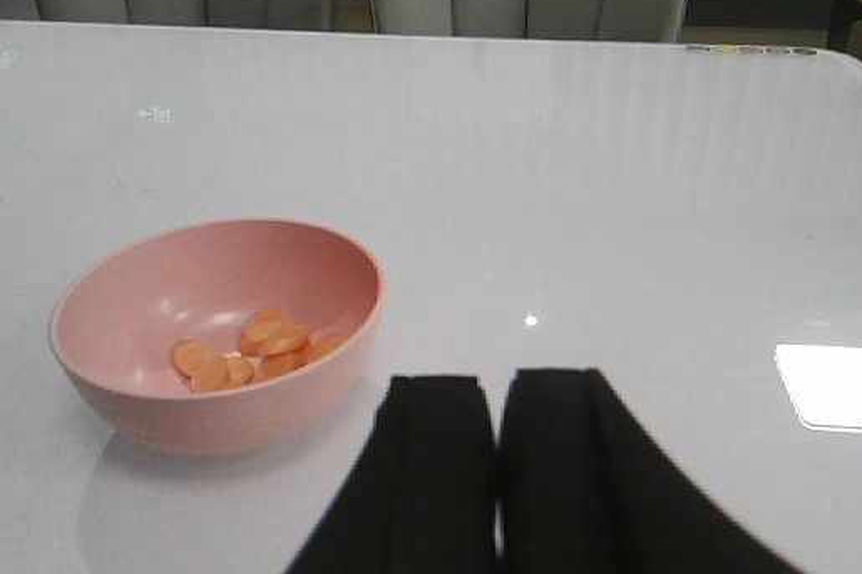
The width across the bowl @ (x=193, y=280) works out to 12.5 cm.
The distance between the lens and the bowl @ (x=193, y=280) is 40.6 cm.
